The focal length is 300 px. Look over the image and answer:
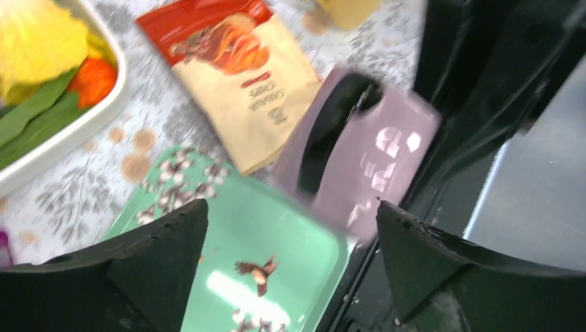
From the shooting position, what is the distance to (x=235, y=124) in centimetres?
41.5

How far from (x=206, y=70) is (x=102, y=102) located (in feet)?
0.463

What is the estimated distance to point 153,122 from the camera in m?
0.431

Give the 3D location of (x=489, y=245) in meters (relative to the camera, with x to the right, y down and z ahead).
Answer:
(0.320, 0.126, 0.483)

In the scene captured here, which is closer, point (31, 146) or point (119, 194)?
point (31, 146)

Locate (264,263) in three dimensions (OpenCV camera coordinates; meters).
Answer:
(-0.043, 0.134, 0.422)

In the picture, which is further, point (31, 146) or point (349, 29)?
point (349, 29)

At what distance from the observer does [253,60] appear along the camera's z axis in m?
0.443

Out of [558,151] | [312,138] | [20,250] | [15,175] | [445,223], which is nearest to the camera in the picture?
[312,138]

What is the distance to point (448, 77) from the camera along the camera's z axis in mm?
149

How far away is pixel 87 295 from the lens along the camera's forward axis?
0.212ft

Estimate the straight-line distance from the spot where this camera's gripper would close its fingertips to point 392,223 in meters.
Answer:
0.050

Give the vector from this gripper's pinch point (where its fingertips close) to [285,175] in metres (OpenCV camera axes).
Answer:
(-0.003, -0.015, 0.014)

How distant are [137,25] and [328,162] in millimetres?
446

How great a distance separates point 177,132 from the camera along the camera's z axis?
434 millimetres

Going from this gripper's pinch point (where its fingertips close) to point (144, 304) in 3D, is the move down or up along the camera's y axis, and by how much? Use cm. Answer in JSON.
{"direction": "down", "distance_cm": 2.2}

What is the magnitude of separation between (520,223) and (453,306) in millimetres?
548

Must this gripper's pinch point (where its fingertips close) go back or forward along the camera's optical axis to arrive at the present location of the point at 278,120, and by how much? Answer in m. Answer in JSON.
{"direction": "forward", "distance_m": 0.287}

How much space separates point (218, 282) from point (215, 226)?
0.076 metres

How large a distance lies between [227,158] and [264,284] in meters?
0.189

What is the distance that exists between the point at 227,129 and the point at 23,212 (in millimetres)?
287

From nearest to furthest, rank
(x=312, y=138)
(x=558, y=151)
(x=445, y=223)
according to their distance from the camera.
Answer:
(x=312, y=138), (x=445, y=223), (x=558, y=151)

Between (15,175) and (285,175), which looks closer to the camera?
(285,175)

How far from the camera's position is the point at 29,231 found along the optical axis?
1.262 ft

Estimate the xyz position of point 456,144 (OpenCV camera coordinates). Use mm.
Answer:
(85, -13, 156)

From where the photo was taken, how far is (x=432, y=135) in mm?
158

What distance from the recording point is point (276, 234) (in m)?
0.432
